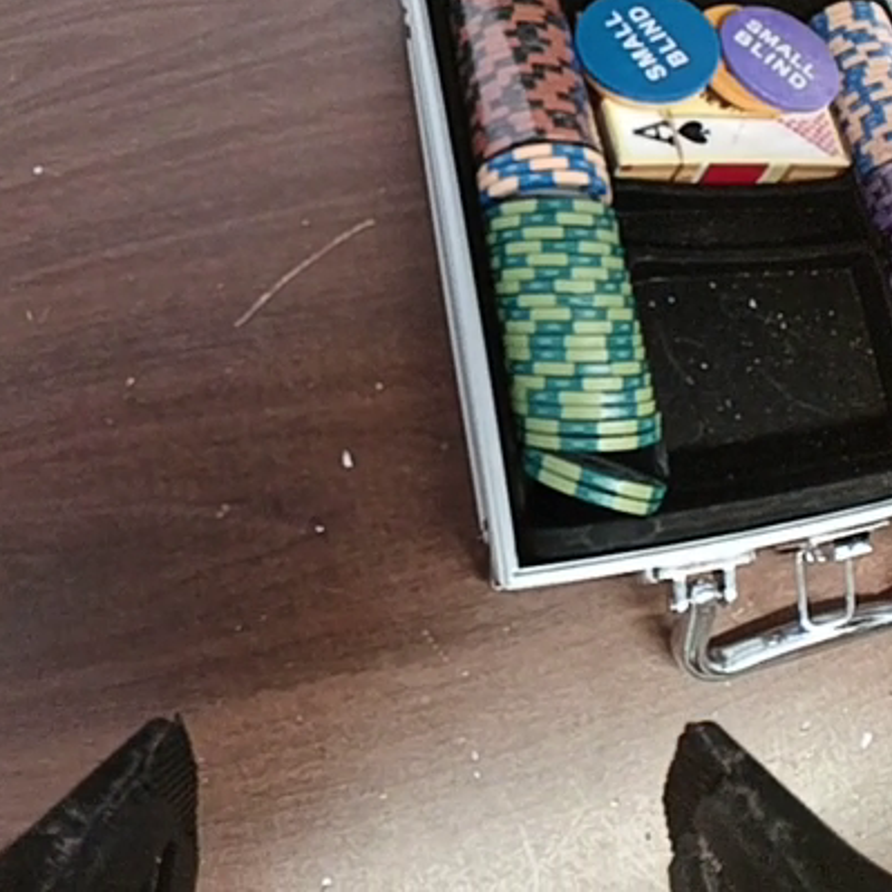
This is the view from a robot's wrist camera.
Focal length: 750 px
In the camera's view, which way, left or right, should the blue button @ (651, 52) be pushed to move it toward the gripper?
left
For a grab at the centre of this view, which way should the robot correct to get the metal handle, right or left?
right
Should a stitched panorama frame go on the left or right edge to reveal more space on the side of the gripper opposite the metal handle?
left
